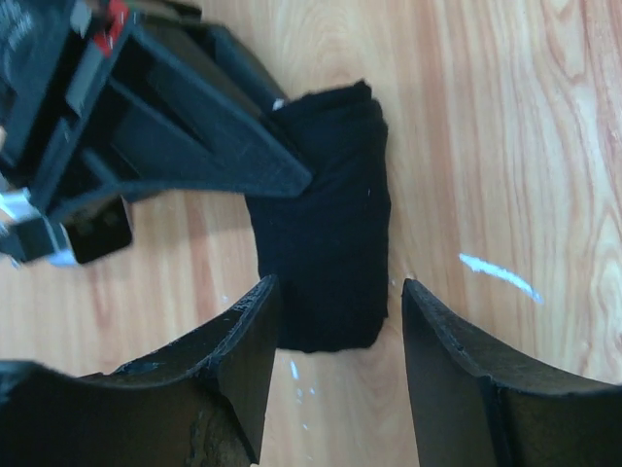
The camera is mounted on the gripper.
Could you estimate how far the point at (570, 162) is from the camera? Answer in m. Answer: Close to 0.142 metres.
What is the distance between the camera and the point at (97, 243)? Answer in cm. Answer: The point at (97, 243) sits about 24.3 centimetres away.
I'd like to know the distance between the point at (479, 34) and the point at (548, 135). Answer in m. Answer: It comes to 0.049 metres.
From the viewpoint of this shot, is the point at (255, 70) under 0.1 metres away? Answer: No.
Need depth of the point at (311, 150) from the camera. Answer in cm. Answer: Roughly 15.7 centimetres.
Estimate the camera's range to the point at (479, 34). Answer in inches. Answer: It's roughly 6.3 inches from the lens.
